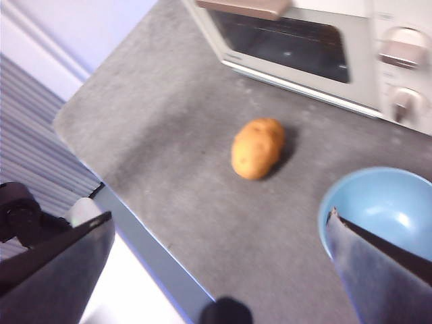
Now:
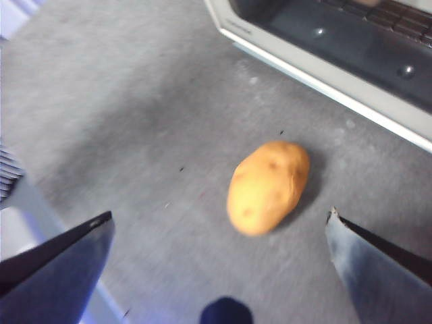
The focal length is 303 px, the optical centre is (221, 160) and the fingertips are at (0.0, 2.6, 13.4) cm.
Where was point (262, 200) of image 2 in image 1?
[252, 150]
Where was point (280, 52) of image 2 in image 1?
[263, 69]
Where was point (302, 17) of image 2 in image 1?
[276, 47]
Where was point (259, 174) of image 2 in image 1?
[248, 135]
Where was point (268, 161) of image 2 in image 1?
[254, 127]
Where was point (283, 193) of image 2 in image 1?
[265, 145]
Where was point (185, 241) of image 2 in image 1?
[207, 196]
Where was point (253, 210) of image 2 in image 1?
[247, 158]
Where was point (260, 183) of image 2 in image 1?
[249, 140]
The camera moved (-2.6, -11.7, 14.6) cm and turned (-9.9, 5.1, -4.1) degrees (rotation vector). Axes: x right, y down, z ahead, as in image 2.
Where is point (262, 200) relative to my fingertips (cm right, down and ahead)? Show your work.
Same point in image 1: (252, 150)
Lens distortion: small
Corrected for the turn = (252, 150) rotated by (9.9, -5.1, 4.1) degrees = (228, 98)
Parallax in y = 98 - 200 = -102 px
Pixels from centre = 98 - 160 = -62 px
Depth = (focal length * move down - pixels from centre * move ahead) / parallax = (303 * (-11.7) - (-62) * 14.6) / (-102) = (-3545.1 - (-905.2)) / (-102) = -2639.9 / (-102) = 25.9 cm
Right of the camera = (x - centre x) * depth / focal length = (262 - 221) * 25.9 / 303 = 3.5 cm
Down from the camera = (y - centre y) * depth / focal length = (200 - 160) * 25.9 / 303 = 3.4 cm
Offset = (right, down, depth) - fingertips = (3.5, 3.4, 25.9) - (0.0, 2.6, 13.4) = (3.5, 0.8, 12.5) cm
Between the fingers? no
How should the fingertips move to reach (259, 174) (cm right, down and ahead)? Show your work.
Same point in image 1: (248, 135)
Lens distortion: small
Corrected for the turn = (248, 135) rotated by (9.9, -5.1, 4.1) degrees = (225, 82)
Parallax in y = 82 - 174 = -92 px
Pixels from centre = 82 - 160 = -78 px
Depth = (focal length * move down - pixels from centre * move ahead) / parallax = (303 * (-11.7) - (-78) * 14.6) / (-92) = (-3545.1 - (-1138.8)) / (-92) = -2406.3 / (-92) = 26.2 cm
Right of the camera = (x - centre x) * depth / focal length = (259 - 221) * 26.2 / 303 = 3.3 cm
Down from the camera = (y - centre y) * depth / focal length = (174 - 160) * 26.2 / 303 = 1.2 cm
Offset = (right, down, depth) - fingertips = (3.3, 1.2, 26.2) - (0.0, 2.6, 13.4) = (3.3, -1.4, 12.8) cm
Between the fingers? no
